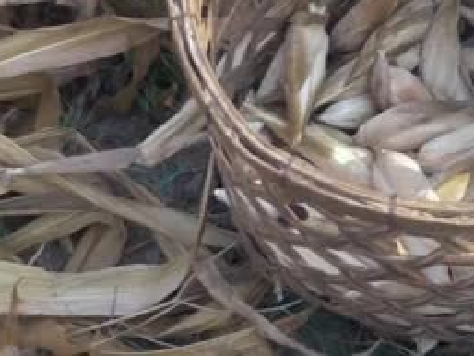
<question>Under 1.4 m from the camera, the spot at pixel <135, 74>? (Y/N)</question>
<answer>N.</answer>
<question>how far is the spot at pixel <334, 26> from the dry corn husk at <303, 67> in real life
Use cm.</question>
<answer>~11.3 cm.</answer>
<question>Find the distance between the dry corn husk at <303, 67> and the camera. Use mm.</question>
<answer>~2284 mm.</answer>
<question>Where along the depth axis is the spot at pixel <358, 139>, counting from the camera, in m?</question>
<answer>~2.279 m.</answer>
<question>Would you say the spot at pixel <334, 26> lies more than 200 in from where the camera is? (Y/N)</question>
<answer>N.</answer>
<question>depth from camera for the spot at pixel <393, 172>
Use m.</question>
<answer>~2.215 m.</answer>
